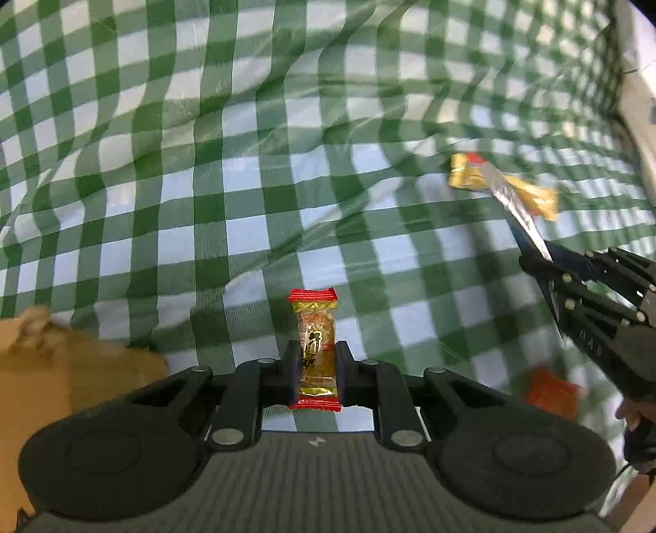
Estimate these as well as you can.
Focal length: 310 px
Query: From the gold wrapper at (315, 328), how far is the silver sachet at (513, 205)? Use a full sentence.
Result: The segment joining the gold wrapper at (315, 328) and the silver sachet at (513, 205) has a length of 0.195 metres.
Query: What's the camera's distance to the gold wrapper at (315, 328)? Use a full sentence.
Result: The distance between the camera and the gold wrapper at (315, 328) comes out to 0.147 metres.
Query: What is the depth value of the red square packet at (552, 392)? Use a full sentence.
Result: From the lens, the red square packet at (552, 392) is about 0.203 metres away.
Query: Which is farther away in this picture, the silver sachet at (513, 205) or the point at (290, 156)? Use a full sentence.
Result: Of the silver sachet at (513, 205) and the point at (290, 156), the more distant from the viewpoint is the point at (290, 156).
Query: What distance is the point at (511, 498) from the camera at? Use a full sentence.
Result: The distance between the camera and the point at (511, 498) comes out to 0.034 metres.
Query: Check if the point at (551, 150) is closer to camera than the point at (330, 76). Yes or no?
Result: no
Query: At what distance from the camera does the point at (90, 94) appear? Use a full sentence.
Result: In this image, the depth of the point at (90, 94) is roughly 0.197 metres.
